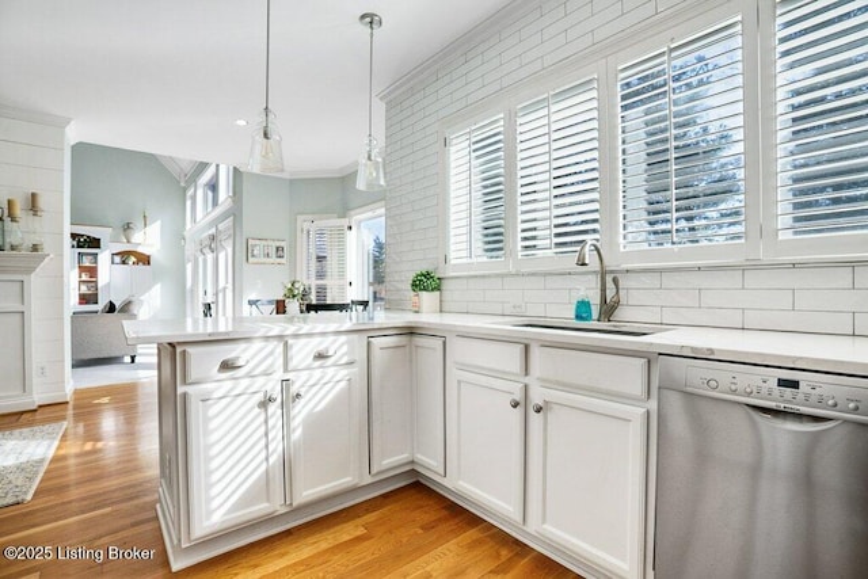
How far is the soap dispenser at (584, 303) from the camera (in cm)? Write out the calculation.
Endpoints: (583, 289), (583, 321)
Actual size ≈ 15.2 cm
Size in the image = 321 - 289 = 32 px
Focal length ≈ 430 px
Depth = focal length · actual size / size in the image = 430 · 15.2 / 32 = 204.2 cm
